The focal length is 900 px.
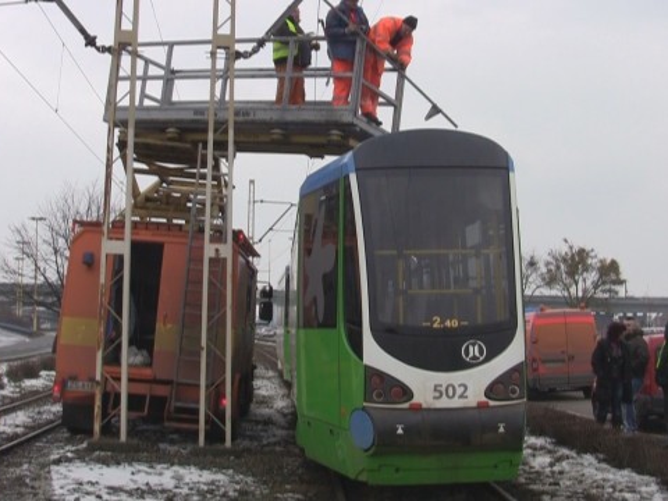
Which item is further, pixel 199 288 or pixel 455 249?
pixel 199 288

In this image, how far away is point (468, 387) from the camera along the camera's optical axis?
781 centimetres

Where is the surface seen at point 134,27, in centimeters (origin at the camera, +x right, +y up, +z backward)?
(-255, 285, -1155)

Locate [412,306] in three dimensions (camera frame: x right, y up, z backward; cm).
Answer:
(70, -50, -797)

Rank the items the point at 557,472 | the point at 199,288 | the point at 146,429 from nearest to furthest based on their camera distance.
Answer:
the point at 557,472
the point at 199,288
the point at 146,429

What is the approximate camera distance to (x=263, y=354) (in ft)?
181

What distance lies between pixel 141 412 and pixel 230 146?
13.0ft

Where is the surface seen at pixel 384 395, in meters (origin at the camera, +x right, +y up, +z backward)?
(0.44, -1.25, -7.72)

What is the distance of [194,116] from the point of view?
1274cm

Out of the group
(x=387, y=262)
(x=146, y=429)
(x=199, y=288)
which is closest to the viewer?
(x=387, y=262)

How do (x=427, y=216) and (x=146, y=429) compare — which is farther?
(x=146, y=429)

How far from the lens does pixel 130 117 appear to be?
1137cm

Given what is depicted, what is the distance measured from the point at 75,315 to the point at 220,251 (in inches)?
94.6

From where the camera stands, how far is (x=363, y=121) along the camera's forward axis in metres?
12.2

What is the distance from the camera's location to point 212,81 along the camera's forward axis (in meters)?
11.6

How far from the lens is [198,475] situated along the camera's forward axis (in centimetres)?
982

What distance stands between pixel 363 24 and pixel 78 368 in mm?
6087

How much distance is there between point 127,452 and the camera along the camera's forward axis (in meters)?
10.9

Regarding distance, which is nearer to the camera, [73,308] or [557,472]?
[557,472]

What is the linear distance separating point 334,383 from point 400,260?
1.31 metres

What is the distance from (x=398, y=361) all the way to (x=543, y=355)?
15.4 m

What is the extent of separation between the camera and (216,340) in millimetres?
12372

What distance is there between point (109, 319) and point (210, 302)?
73.3 inches
